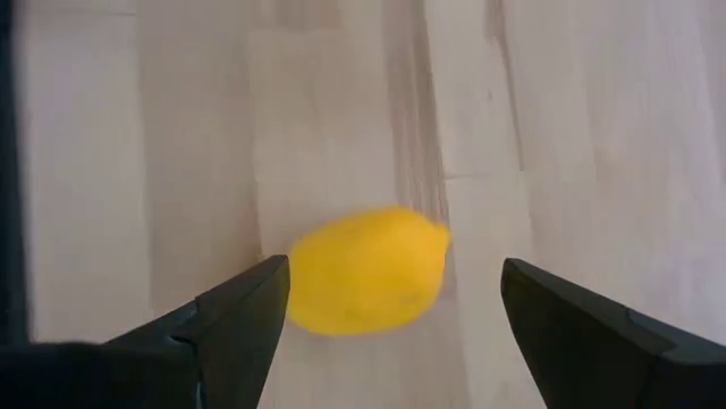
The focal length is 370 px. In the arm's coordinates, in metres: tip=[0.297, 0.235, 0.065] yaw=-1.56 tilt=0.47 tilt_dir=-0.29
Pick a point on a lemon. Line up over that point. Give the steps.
Lemon: at (365, 270)
Spot straight below the gripper: (381, 262)
Offset right in the picture ≈ -0.006 m
Offset up in the picture ≈ -0.004 m
Picture right, in the arm's axes = (cos(yaw), sin(yaw)) = (cos(-1.56), sin(-1.56)) = (0.011, -1.000)
Picture up, in the arm's axes = (-sin(yaw), cos(yaw)) = (1.000, 0.011)
Move = offset right × picture right + offset up × picture up = -0.006 × (0.011, -1.000) + (-0.004) × (1.000, 0.011) = (-0.004, 0.006) m
Goal = tip + move = (0.297, 0.235) + (-0.004, 0.006) = (0.293, 0.241) m
Length of the move = √((-0.004)² + 0.006²) = 0.007 m
Lined up before the move (within 0.02 m)? 0.007 < 0.02, so yes
